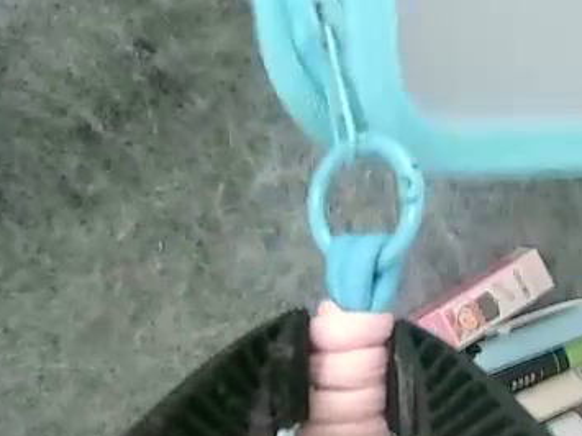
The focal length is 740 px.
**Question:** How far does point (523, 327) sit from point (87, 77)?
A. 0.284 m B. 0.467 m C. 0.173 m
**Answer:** C.

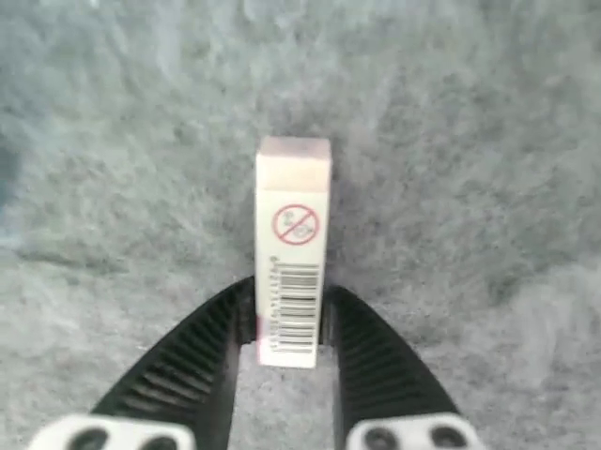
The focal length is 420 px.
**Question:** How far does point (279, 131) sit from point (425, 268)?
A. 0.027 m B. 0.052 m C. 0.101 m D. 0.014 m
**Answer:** B.

